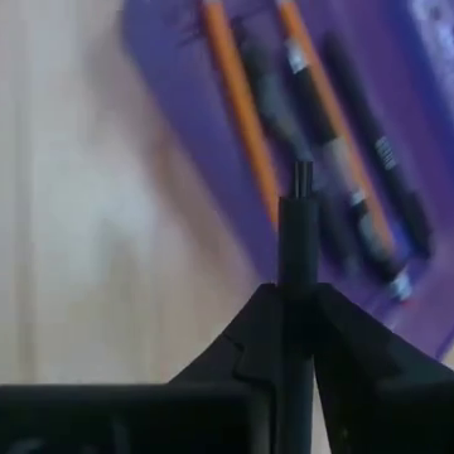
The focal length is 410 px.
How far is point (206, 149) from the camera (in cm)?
18.0
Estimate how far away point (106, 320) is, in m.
0.157
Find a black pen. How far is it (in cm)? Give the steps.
Position in the image: (404, 197)
Endpoints: (325, 39), (431, 253)
Apparent span = sqrt((431 - 325)**2 + (253 - 39)**2) = 239 px
Actual span ~ 14.1 cm
Depth = focal length * actual span / apparent span = 410 * 14.1 / 239 = 24.2 cm
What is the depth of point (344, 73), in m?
0.219
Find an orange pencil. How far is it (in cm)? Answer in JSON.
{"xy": [218, 29], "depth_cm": 18.1}
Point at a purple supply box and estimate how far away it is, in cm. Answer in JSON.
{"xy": [429, 317], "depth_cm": 22.9}
